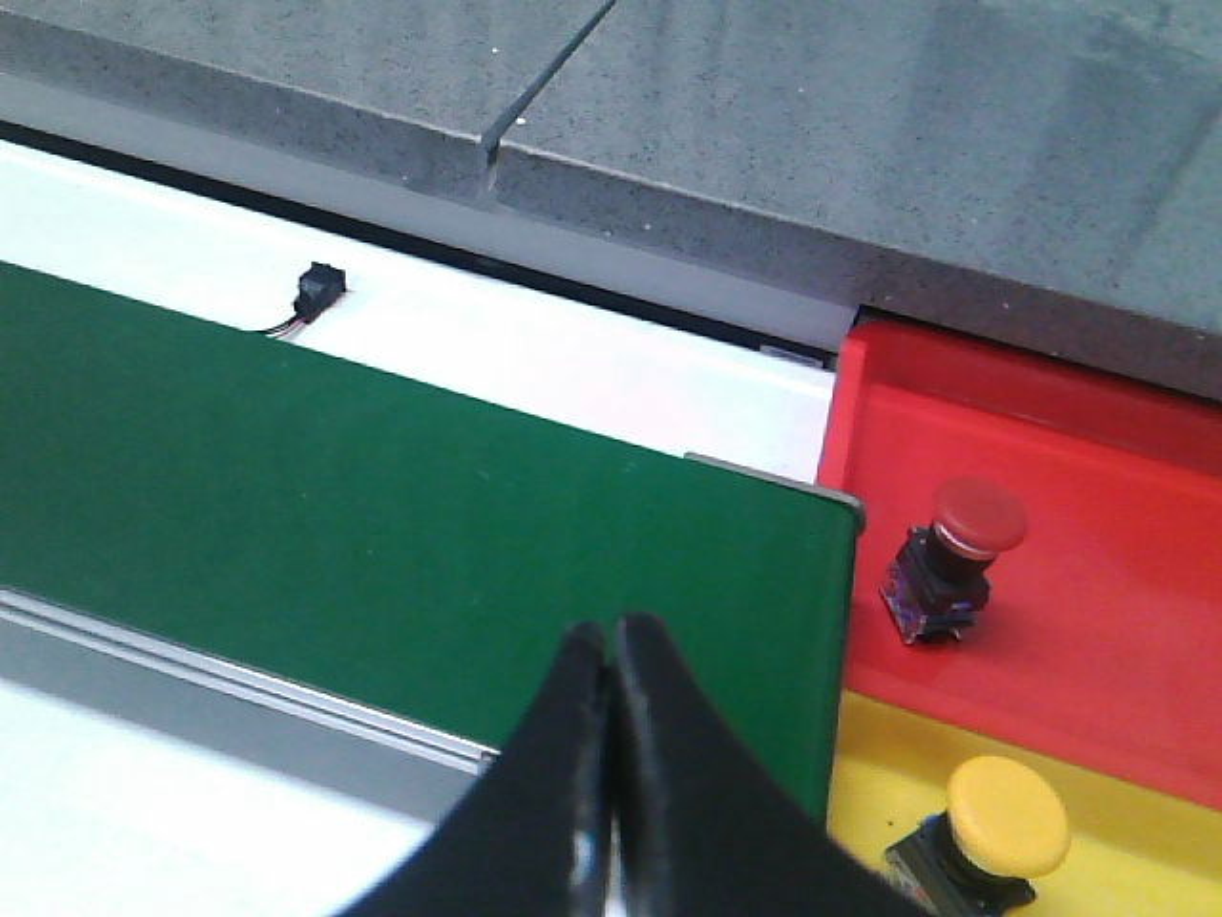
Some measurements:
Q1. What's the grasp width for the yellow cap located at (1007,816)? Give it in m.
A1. Roughly 0.037 m.

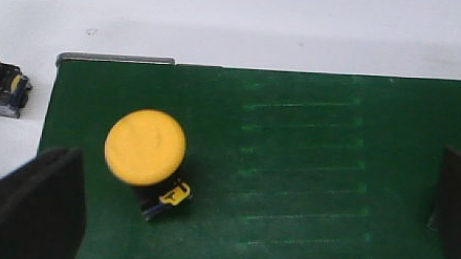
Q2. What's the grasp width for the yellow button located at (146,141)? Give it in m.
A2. Roughly 0.040 m.

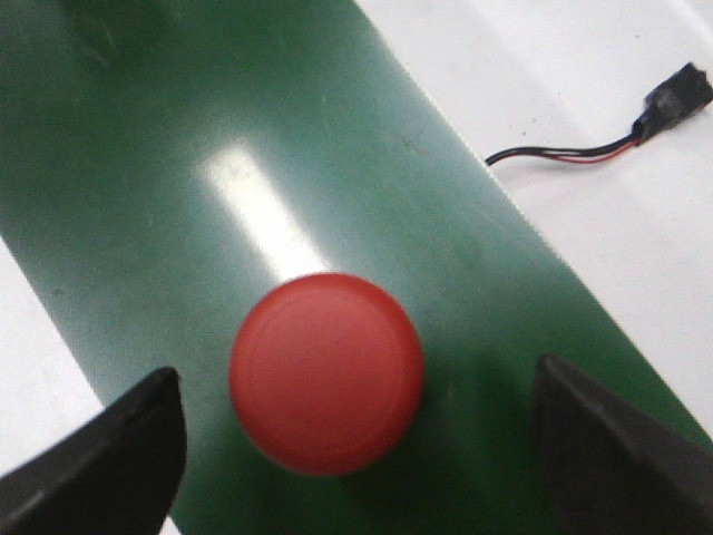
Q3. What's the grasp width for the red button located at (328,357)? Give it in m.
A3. Roughly 0.042 m.

